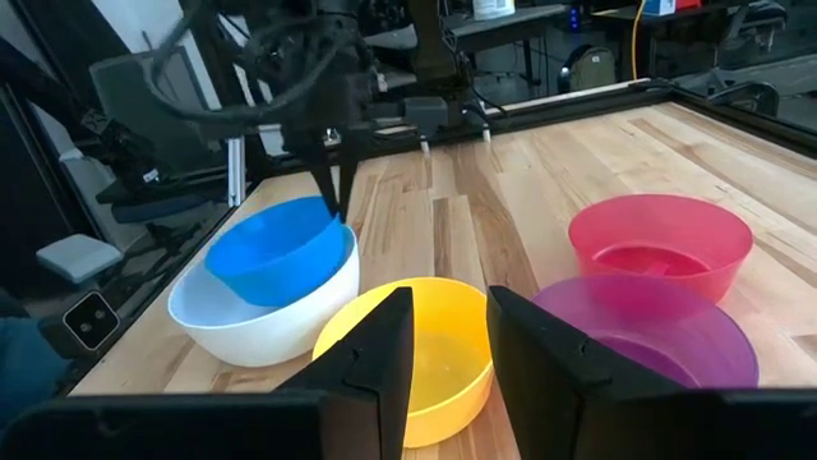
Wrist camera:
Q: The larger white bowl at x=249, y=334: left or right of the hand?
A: Pretty sure it's left.
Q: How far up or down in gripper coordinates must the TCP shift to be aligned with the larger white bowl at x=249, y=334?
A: Go 11.4 centimeters down.
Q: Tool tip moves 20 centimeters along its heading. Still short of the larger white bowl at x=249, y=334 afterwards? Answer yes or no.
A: No
